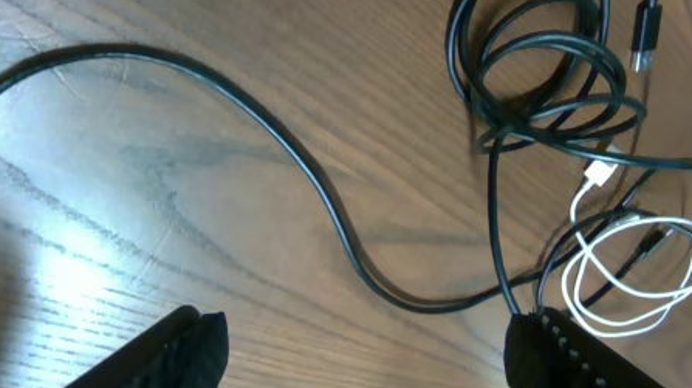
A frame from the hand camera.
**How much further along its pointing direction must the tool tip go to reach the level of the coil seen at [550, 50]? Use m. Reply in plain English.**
0.213 meters along the approach axis.

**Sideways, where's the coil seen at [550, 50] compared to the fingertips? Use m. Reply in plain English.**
Close to 0.103 meters right.

